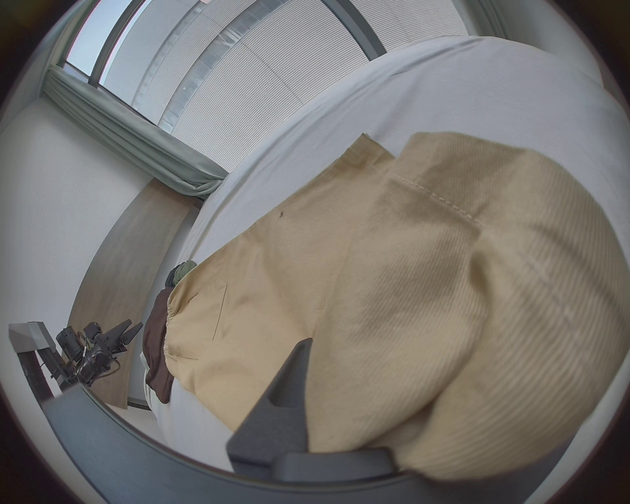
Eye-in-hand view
Q: For this photo, is pixel <332, 198> or pixel <254, 213> closer to the camera?
A: pixel <332, 198>
Q: Looking at this photo, is pixel <369, 152> farther from the camera than pixel <289, 160>? True or false?
A: false
Q: Is pixel <221, 140> at a shallower depth than pixel <222, 218>? True or false?
A: false
Q: I'd like to know the distance between pixel <222, 218> and pixel <289, 160>. In inches, please.
A: 11.7 inches
Q: What's the distance between pixel <332, 198> and pixel <312, 155>, in inches?
A: 5.4 inches
Q: How much distance separates the camera from pixel <312, 155>, in inches?
A: 10.9 inches
